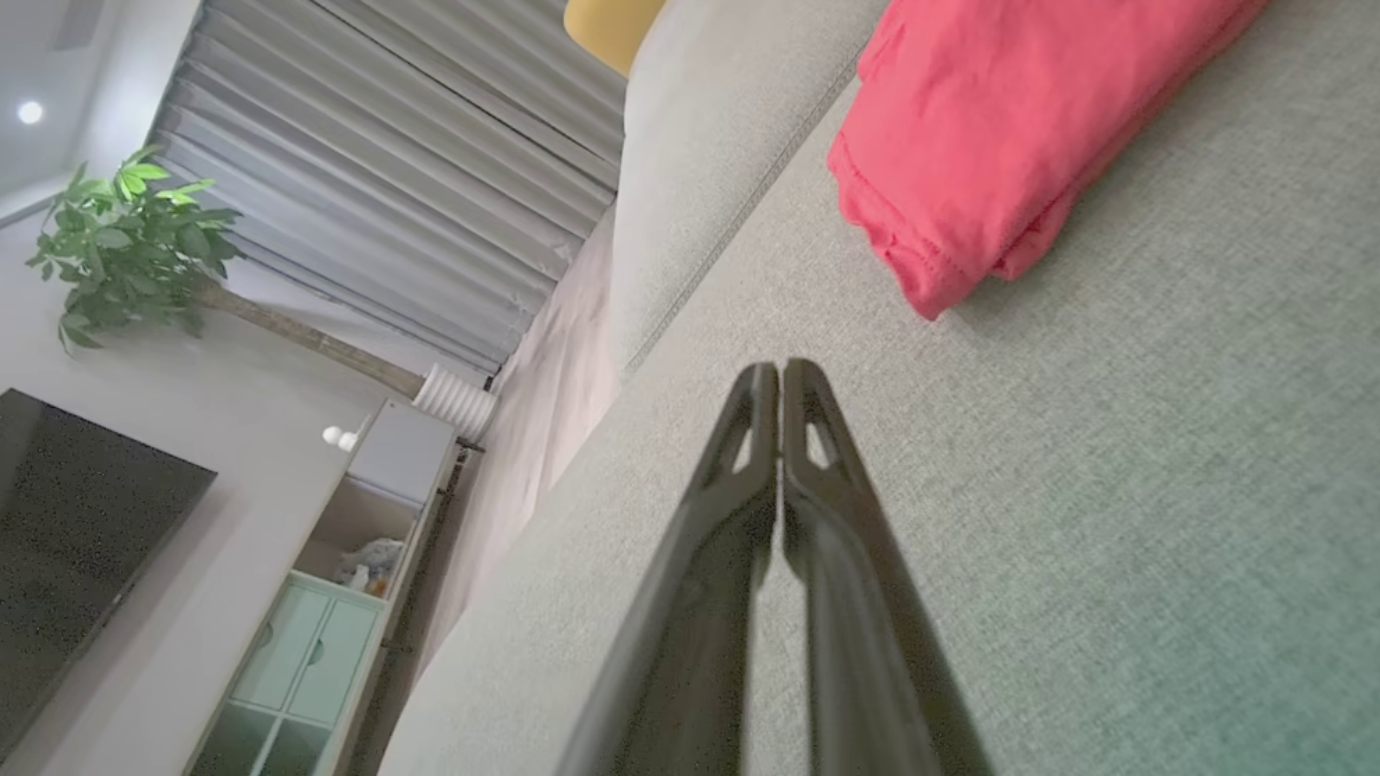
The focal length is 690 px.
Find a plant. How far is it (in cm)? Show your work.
Location: (132, 238)
Edge pixels: (121, 163), (144, 326)
Apparent size = √((144 − 121)² + (326 − 163)²) = 165 px
Actual size ≈ 68.3 cm
Depth = focal length × actual size ÷ apparent size = 690 × 68.3 ÷ 165 = 285.6 cm
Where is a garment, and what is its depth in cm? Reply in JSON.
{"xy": [1078, 10], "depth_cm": 19.2}
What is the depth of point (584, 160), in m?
3.691
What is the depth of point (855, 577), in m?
0.067
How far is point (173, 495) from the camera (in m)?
2.318
